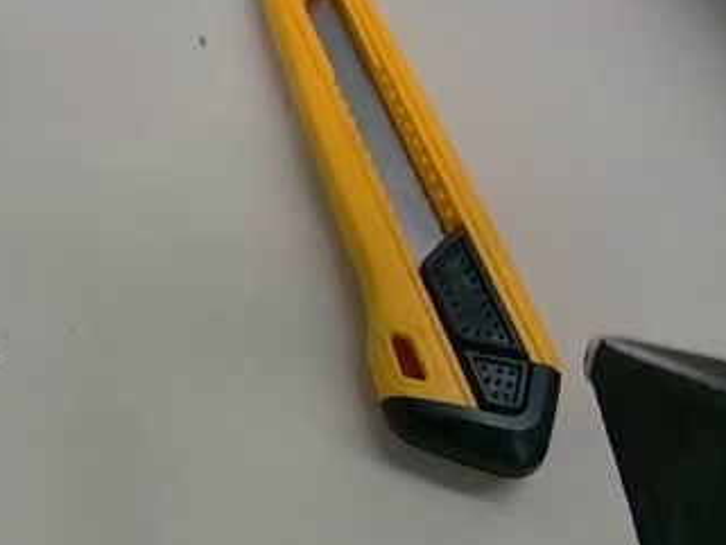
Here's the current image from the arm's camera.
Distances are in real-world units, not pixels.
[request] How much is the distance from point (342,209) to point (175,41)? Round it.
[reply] 7 cm
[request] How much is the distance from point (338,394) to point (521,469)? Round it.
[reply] 4 cm
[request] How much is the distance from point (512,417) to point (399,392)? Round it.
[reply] 2 cm
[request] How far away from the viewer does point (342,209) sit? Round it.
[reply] 19 cm
